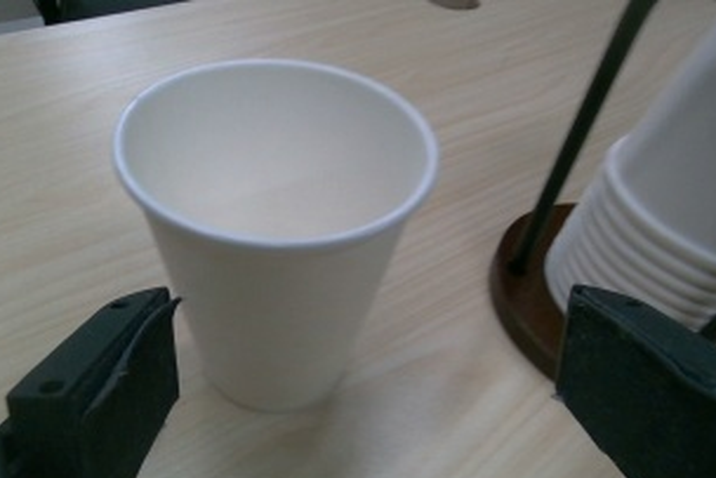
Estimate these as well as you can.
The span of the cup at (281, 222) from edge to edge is 7.0 cm.
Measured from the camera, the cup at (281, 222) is 17.0 cm away.
